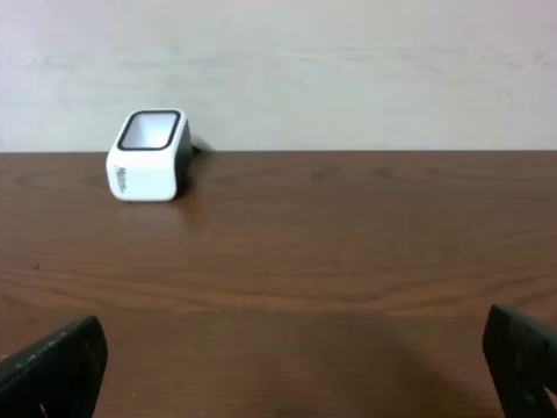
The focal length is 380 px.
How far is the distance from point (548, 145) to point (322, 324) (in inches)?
19.89

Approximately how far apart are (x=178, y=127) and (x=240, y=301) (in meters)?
0.268

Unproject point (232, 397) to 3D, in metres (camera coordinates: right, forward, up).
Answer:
(-0.031, 0.256, -0.128)

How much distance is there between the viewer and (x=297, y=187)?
1.649 ft

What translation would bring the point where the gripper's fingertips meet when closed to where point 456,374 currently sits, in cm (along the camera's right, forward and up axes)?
(12.3, 16.6, -8.2)

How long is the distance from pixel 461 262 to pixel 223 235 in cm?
24.6

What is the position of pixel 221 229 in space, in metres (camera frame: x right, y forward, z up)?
(-0.065, 0.427, -0.023)

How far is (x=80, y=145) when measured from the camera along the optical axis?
25.07 inches

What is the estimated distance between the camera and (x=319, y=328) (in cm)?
30.2

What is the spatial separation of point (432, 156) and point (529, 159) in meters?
0.140

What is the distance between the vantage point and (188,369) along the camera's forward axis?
276mm

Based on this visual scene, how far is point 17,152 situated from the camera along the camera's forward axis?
0.654 m

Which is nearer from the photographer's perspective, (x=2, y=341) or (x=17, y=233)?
(x=2, y=341)

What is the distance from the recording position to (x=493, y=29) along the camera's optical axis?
494mm

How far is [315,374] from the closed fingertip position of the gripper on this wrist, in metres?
0.192

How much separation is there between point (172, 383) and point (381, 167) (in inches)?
15.80

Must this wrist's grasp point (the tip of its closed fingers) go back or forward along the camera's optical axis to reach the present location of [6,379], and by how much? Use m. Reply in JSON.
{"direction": "back", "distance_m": 0.030}

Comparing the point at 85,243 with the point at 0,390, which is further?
the point at 85,243

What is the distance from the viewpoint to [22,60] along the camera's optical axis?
57.1cm

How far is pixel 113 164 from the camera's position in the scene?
46.4cm

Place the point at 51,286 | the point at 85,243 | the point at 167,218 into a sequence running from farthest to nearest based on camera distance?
the point at 167,218 > the point at 85,243 > the point at 51,286

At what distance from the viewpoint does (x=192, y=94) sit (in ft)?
1.888

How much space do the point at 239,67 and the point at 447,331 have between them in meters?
0.439

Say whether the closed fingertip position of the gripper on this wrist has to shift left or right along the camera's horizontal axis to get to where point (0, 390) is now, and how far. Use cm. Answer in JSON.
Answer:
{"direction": "left", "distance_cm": 4.8}

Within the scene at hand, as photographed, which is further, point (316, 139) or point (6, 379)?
point (316, 139)

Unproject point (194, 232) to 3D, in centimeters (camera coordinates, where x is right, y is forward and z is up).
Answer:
(-9.4, 42.5, -2.7)

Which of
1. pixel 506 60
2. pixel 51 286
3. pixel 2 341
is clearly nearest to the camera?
pixel 2 341
